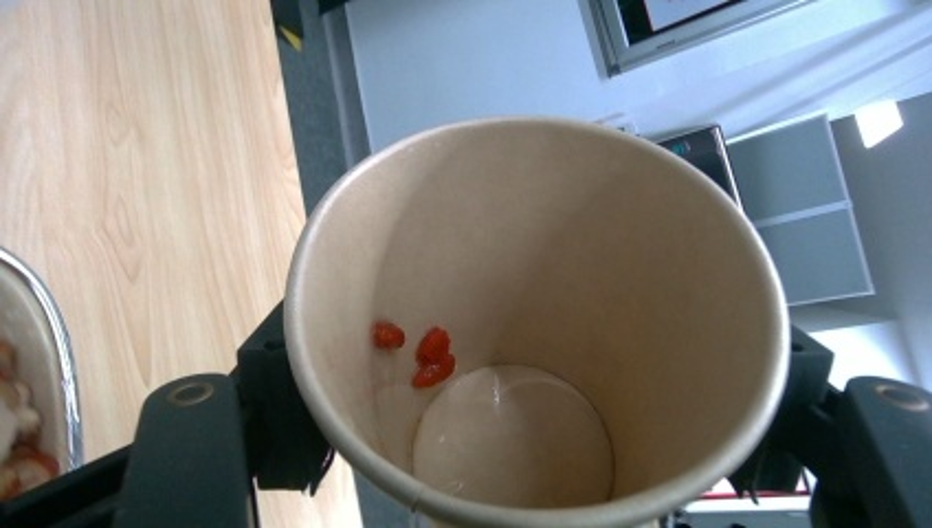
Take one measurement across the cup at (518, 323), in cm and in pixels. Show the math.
True size ~ 7.0 cm
Edges: (286, 323), (788, 323)
Size in pixels = 788 - 286 = 502 px
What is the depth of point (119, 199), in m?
0.330
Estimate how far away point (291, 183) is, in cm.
49.5
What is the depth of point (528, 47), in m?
1.454
